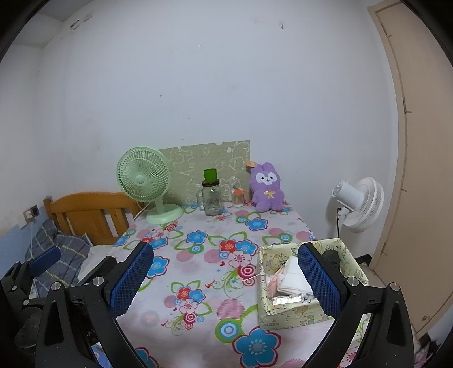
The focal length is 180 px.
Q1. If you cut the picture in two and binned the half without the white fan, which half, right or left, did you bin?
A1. Left.

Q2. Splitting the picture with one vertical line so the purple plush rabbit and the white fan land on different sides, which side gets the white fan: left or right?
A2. Right.

